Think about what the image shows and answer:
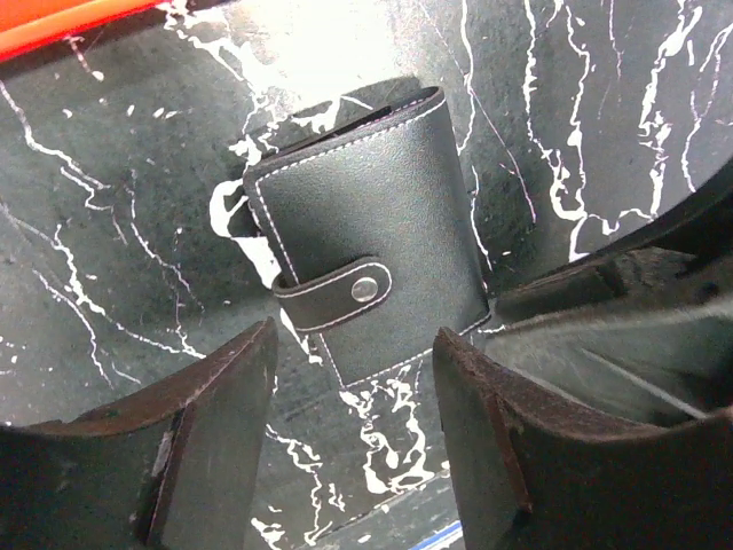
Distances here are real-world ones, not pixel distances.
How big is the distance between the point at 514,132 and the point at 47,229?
17.3cm

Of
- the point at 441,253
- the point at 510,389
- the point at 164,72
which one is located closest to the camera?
the point at 510,389

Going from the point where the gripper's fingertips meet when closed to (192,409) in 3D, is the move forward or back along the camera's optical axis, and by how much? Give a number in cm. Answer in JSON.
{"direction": "back", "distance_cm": 7.0}

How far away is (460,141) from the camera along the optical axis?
0.176m

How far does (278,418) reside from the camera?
210mm

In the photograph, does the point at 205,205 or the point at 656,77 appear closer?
the point at 205,205

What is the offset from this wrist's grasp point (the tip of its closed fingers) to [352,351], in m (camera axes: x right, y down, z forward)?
(-0.001, 0.011, 0.033)

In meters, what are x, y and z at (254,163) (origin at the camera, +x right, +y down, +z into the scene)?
(-0.035, -0.039, 0.152)

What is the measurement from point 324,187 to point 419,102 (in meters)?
0.043

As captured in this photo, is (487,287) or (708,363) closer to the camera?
(708,363)

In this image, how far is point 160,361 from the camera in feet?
0.572

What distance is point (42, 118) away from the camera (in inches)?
4.97

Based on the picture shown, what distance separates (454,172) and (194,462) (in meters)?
0.128

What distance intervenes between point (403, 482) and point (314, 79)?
0.746ft

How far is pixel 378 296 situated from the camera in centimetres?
16.9

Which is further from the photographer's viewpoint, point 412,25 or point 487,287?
point 487,287

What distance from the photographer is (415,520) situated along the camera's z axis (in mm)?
295

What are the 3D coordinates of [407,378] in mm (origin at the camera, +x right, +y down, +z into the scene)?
(25, 51, 227)

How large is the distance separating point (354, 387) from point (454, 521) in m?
0.168

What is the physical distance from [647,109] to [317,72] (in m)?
0.154

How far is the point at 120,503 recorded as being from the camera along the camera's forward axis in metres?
0.058

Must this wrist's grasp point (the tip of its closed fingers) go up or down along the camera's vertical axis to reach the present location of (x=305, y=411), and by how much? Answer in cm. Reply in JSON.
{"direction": "down", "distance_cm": 4.5}

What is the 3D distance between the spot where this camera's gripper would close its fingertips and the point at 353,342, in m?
0.031

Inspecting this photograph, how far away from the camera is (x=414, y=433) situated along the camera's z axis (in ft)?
0.818

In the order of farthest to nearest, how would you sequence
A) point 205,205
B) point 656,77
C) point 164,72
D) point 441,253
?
point 656,77, point 441,253, point 205,205, point 164,72

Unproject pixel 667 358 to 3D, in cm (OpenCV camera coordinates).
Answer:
(10.2, 2.6, 14.6)

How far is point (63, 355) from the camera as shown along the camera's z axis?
16.0cm
